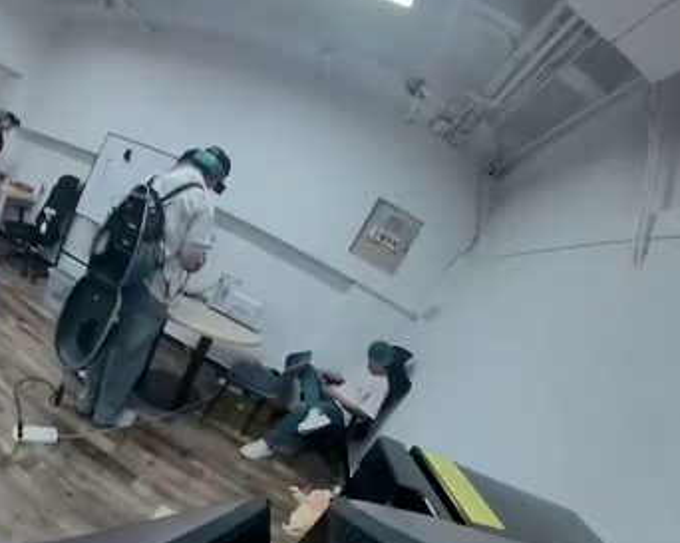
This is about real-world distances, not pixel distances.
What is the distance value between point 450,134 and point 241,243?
6.992ft

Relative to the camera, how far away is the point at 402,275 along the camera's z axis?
2737mm

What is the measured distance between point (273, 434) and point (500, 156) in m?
3.065

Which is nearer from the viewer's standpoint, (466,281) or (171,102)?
(466,281)

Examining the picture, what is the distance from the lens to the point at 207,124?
2.712m

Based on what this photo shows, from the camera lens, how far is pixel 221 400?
7.399 feet

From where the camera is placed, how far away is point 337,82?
2.815 m

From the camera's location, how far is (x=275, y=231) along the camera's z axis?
2723 mm

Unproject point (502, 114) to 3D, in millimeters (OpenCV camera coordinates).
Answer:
(1227, -1238, 2198)

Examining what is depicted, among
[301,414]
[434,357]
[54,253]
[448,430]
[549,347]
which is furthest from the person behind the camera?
[54,253]

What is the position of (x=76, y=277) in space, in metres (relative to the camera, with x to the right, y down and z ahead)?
(-2.683, -0.097, 2.482)

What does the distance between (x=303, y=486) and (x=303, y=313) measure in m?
1.484

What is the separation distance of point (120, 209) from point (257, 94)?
208.2 centimetres

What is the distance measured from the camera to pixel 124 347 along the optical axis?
1265 mm

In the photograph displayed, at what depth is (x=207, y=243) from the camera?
4.671 ft

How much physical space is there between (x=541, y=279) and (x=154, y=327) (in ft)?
6.714

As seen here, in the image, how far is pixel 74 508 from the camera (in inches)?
27.66

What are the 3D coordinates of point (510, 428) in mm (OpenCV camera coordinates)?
(734, 610, 1072)

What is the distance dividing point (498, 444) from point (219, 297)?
1.944 meters

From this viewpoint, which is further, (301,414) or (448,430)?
(301,414)

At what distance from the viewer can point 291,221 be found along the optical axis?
2.734 metres

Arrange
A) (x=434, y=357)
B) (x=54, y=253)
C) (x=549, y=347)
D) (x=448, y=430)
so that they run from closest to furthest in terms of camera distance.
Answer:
(x=549, y=347)
(x=448, y=430)
(x=434, y=357)
(x=54, y=253)

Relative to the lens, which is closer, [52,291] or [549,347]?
[549,347]
